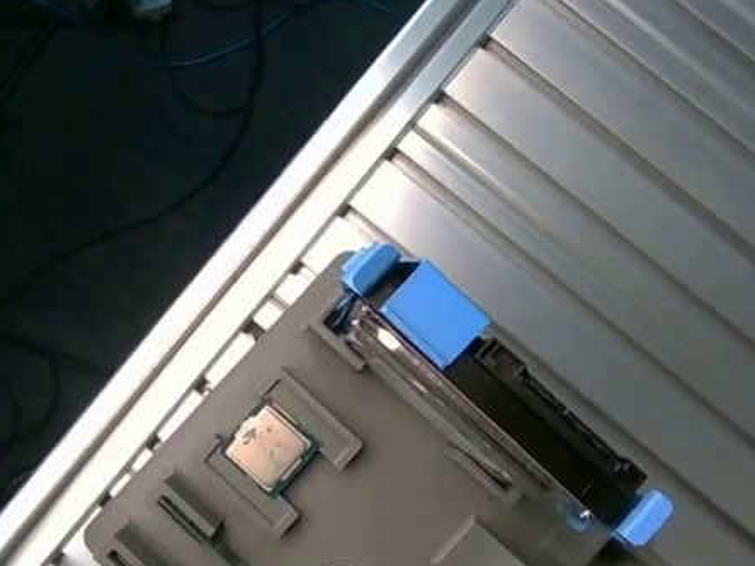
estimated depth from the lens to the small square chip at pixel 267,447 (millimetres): 332
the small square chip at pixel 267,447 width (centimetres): 3.6
